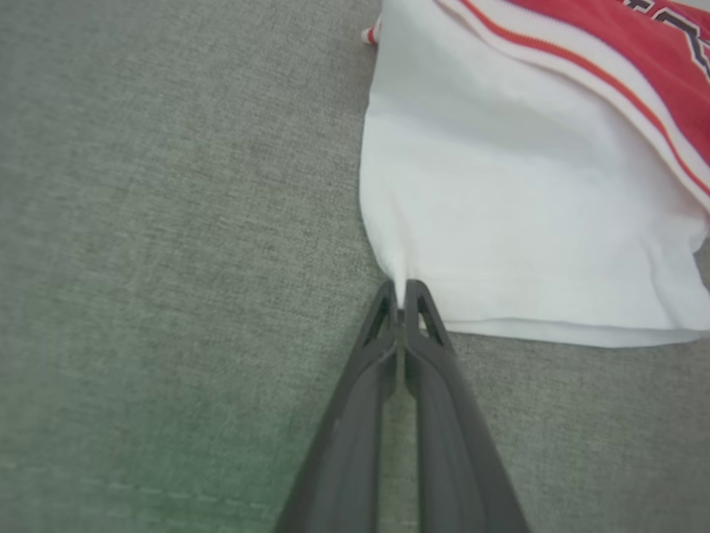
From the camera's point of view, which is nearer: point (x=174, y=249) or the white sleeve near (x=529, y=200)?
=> Closer: point (x=174, y=249)
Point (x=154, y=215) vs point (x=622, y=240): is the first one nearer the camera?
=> yes
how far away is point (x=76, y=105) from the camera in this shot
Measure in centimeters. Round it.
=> Around 10cm.
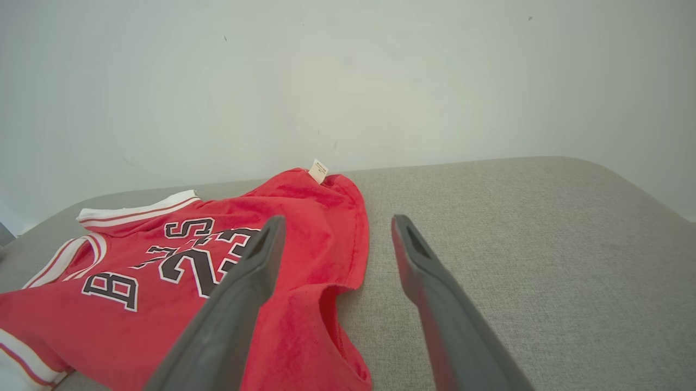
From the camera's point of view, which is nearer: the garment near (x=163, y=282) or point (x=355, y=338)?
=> Closer: point (x=355, y=338)
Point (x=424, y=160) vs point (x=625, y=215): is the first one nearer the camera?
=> no
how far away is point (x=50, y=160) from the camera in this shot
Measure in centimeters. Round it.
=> Around 71cm.
